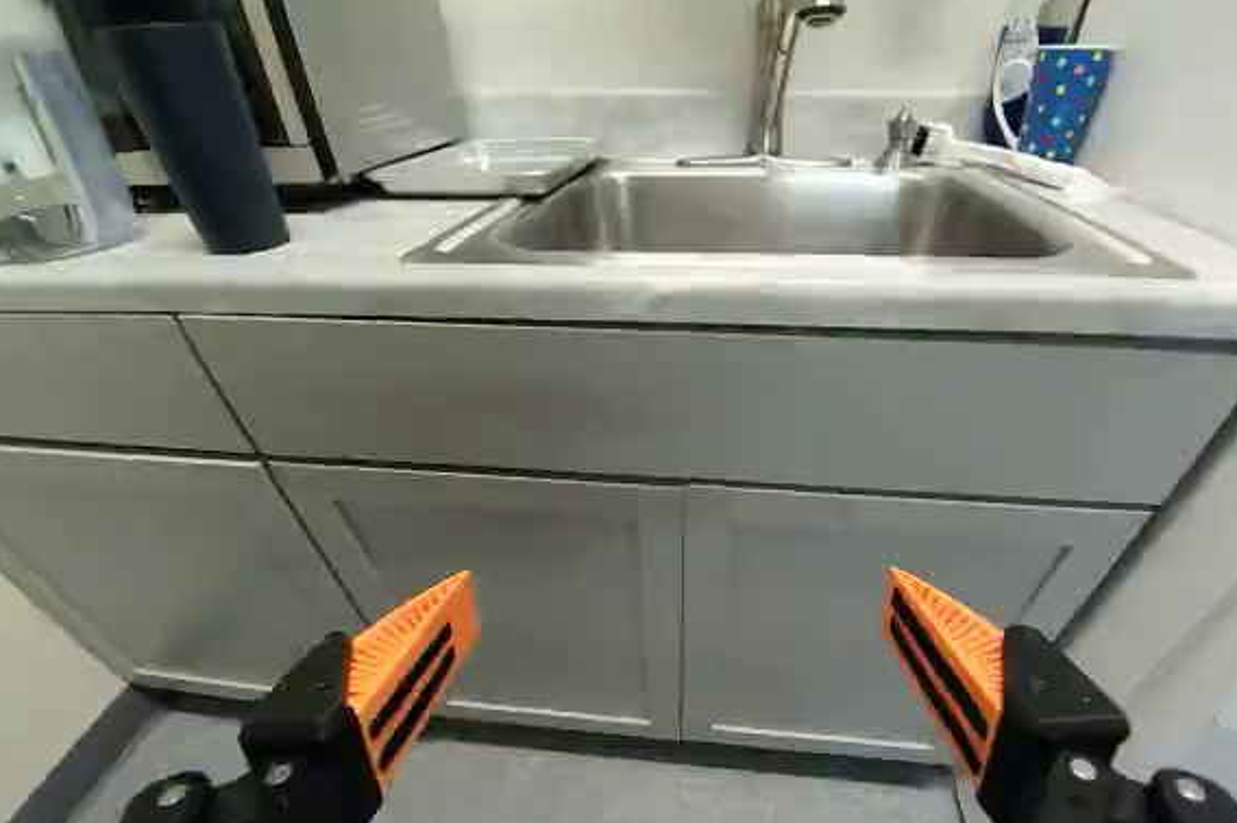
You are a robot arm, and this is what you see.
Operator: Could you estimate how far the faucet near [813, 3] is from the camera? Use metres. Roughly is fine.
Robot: 0.51 metres
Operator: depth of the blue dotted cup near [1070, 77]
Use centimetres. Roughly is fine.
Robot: 61 centimetres
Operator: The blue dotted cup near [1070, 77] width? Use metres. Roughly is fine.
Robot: 0.08 metres
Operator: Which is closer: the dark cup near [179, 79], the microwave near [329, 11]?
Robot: the dark cup
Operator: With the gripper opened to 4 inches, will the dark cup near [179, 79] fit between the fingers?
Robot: yes
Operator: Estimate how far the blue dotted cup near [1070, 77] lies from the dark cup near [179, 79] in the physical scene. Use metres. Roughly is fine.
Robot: 0.90 metres
